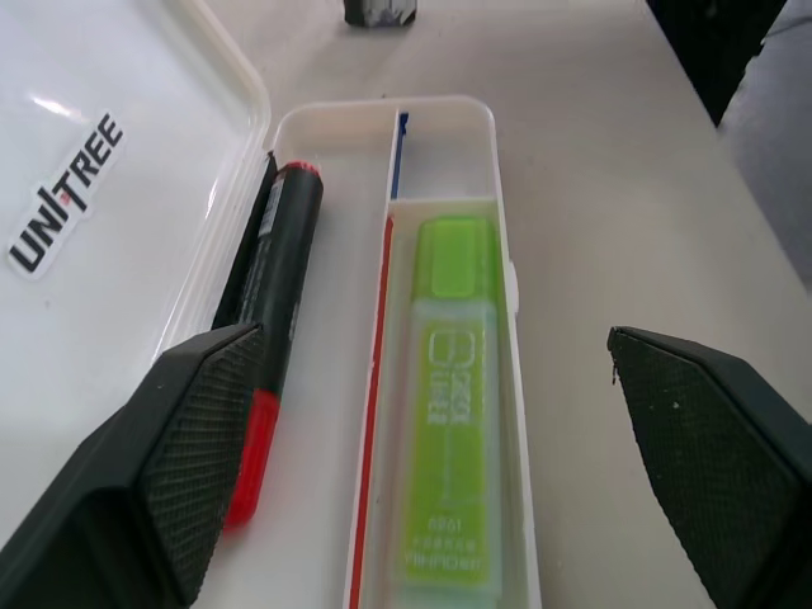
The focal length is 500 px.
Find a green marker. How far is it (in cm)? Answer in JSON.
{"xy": [449, 536], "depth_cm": 10.9}
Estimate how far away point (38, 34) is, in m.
0.127
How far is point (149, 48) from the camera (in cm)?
16.2
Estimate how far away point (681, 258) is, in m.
0.162
